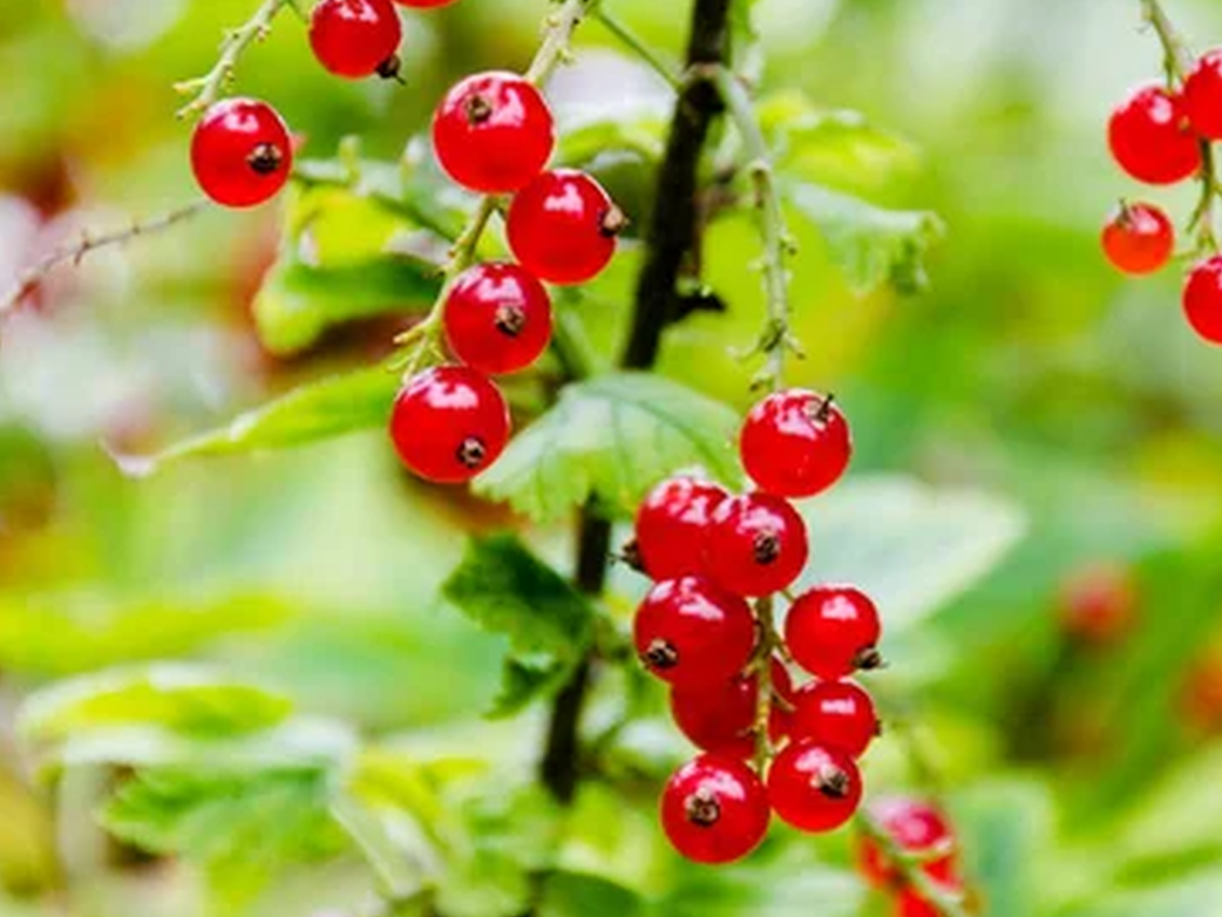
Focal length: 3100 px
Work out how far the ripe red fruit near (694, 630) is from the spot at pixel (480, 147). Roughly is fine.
42 millimeters.
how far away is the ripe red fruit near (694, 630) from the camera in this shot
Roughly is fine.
244 millimeters.
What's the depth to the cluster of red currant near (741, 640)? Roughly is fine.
247 millimeters.
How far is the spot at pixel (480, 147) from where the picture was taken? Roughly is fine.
237 millimeters.
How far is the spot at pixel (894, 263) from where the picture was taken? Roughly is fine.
265 millimeters.
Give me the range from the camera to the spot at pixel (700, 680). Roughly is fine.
248 millimeters.
